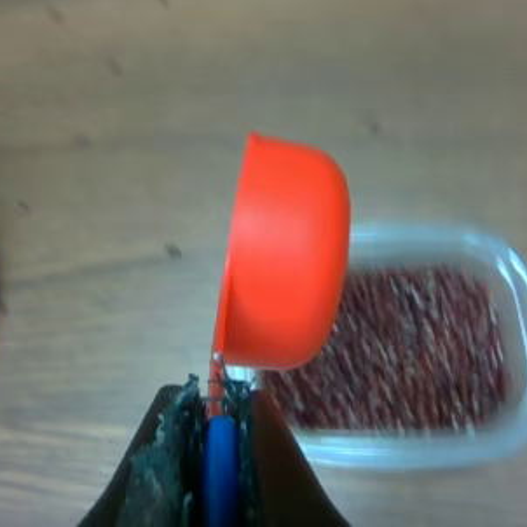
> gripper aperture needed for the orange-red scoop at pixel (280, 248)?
The physical width of the orange-red scoop at pixel (280, 248) comes out to 2.9 cm.
